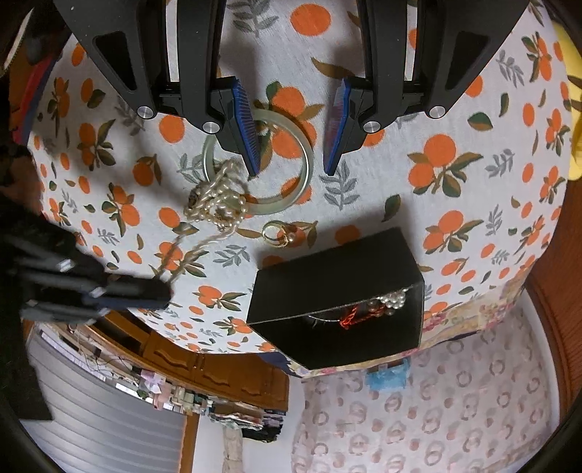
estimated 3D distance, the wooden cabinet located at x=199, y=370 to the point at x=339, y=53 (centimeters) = 158.8
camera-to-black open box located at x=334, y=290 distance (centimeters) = 14.2
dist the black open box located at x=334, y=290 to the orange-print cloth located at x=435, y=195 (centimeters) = 10.3
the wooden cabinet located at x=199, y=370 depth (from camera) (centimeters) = 113.4
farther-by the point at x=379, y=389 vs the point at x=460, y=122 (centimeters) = 130.5
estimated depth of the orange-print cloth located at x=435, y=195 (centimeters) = 14.1
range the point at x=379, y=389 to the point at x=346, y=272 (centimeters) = 199.1
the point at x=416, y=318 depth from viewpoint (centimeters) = 16.3
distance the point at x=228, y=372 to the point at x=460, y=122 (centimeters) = 176.5
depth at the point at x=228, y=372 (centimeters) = 133.0
